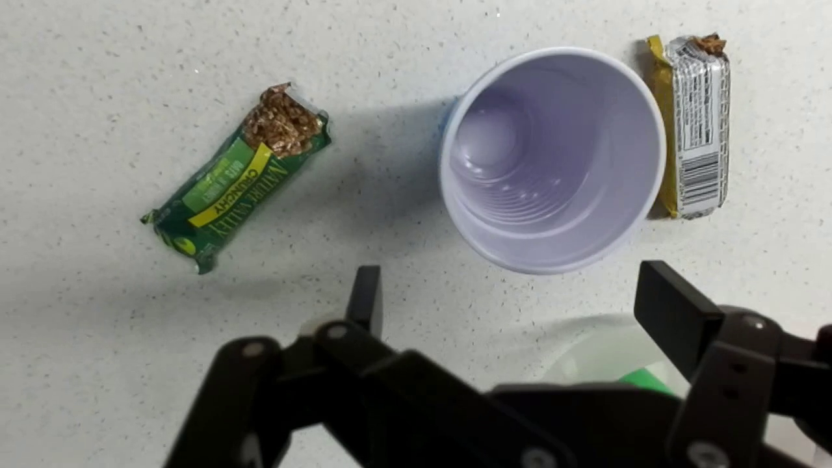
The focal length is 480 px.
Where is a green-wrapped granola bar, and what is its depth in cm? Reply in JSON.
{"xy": [281, 135], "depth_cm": 27.2}
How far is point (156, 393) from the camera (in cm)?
34.2
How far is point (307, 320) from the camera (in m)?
0.337
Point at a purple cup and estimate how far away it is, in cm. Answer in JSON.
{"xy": [553, 150], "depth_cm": 27.6}
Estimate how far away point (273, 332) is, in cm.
33.7
